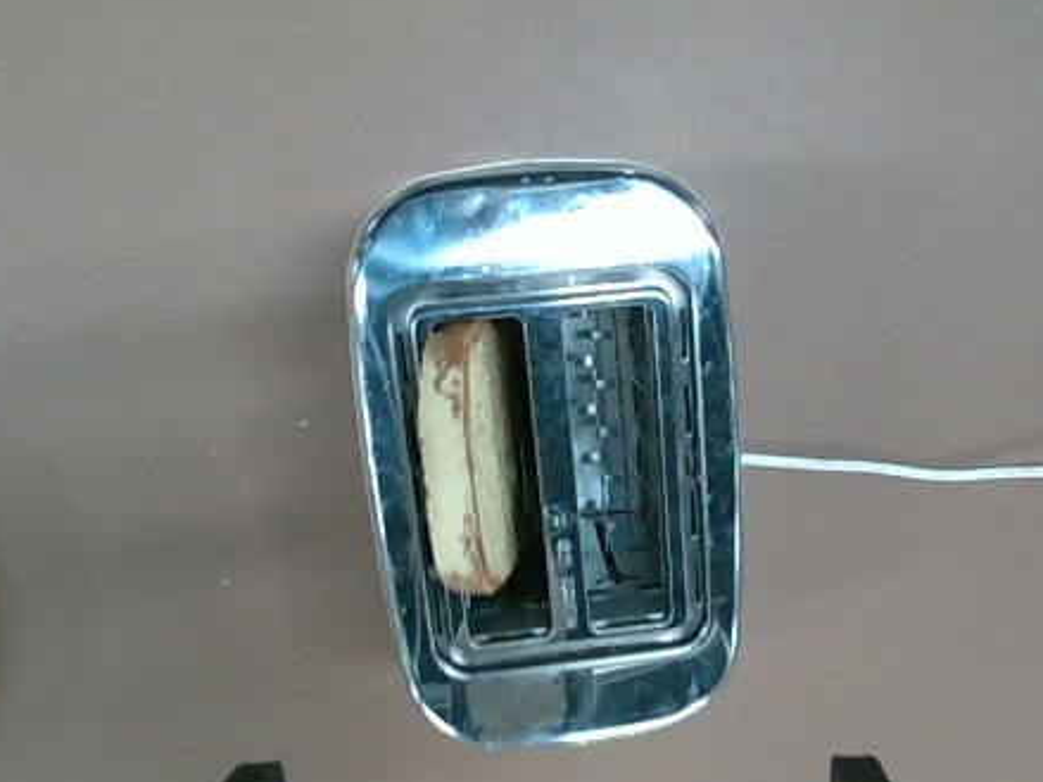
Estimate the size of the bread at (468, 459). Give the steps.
Physical size ~ 10.3 cm
Edges: (464, 321), (472, 592)
Size in the image = sqrt((472 - 464)**2 + (592 - 321)**2) = 271 px
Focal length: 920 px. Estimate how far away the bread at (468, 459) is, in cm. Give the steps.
Depth = focal length * physical size / size in the image = 920 * 10.3 / 271 = 35.0 cm
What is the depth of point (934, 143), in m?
0.541
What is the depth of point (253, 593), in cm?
55.6
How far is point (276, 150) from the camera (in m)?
0.496
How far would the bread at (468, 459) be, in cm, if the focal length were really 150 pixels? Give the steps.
Depth = focal length * physical size / size in the image = 150 * 10.3 / 271 = 5.7 cm
